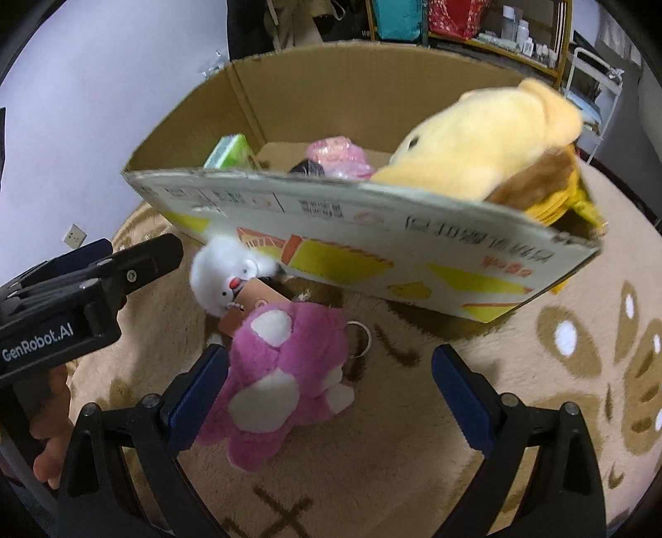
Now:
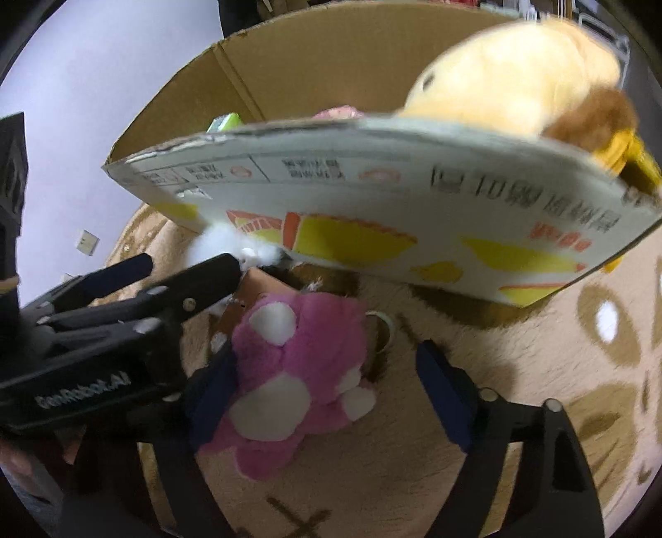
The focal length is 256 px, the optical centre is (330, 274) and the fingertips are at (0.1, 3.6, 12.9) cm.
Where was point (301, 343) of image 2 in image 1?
[295, 345]
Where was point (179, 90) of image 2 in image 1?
[194, 105]
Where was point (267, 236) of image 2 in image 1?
[267, 252]
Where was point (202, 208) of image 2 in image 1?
[214, 222]
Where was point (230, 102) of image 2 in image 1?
[236, 121]
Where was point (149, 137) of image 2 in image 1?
[165, 149]
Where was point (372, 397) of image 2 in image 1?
[352, 393]
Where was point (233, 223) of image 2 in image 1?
[240, 238]
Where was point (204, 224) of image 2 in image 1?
[212, 236]
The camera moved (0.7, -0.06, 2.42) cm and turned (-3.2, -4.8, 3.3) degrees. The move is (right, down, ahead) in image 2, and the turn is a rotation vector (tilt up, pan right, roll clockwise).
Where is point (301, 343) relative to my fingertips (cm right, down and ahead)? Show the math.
Same point in image 1: (295, 345)
Lens distortion: small
Corrected for the turn = (295, 345) rotated by (3.2, 4.8, -3.3) degrees = (321, 331)
Disparity in x = 321 - 301 = 20 px
Pixels from centre = 321 - 330 = -9 px
Depth = (focal length * move right - pixels from centre * move ahead) / disparity = (256 * 0.7 - (-9) * 2.42) / 20 = (179.2 - (-21.78)) / 20 = 200.98 / 20 = 10.0 cm
Right of the camera = (x - centre x) * depth / focal length = (301 - 330) * 10.0 / 256 = -1.1 cm
Down from the camera = (y - centre y) * depth / focal length = (343 - 274) * 10.0 / 256 = 2.7 cm
From the fingertips = (right, down, depth) - fingertips = (-1.1, 2.7, 10.0) - (0.1, 3.6, 12.9) = (-1.2, -0.9, -2.9) cm
Would the fingertips close on that exact spot? maybe
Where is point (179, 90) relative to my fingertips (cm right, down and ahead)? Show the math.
Same point in image 1: (194, 105)
Lens distortion: too large to triangulate
Depth ~ 12.4 cm
Right of the camera ~ -10.9 cm
Down from the camera ~ -13.3 cm
From the fingertips = (right, down, depth) - fingertips = (-10.9, -13.3, 12.4) - (0.1, 3.6, 12.9) = (-11.0, -16.9, -0.5) cm
Would the fingertips close on that exact spot? no
